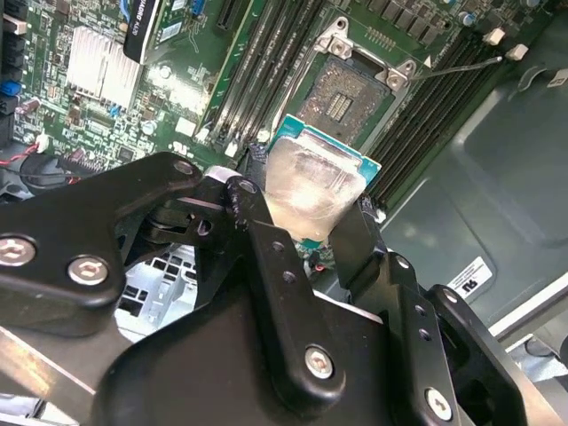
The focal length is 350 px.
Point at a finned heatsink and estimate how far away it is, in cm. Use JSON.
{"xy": [101, 73], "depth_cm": 23.9}
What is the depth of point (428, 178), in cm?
28.2
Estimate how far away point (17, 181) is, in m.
0.28
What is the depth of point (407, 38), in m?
0.23
